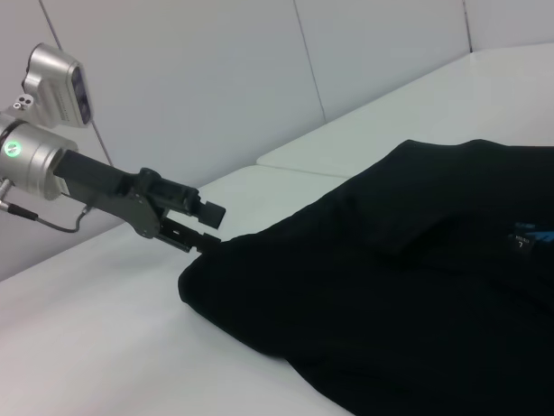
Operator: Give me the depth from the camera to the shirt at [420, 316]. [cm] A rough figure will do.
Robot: 39 centimetres
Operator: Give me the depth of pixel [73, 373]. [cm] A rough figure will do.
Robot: 47 centimetres
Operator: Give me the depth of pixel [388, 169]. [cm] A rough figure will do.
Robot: 68 centimetres
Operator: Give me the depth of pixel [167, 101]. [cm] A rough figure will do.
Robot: 84 centimetres
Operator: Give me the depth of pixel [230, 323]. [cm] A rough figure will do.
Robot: 45 centimetres
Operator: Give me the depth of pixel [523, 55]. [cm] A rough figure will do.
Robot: 102 centimetres
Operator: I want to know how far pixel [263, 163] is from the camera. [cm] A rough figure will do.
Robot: 89 centimetres
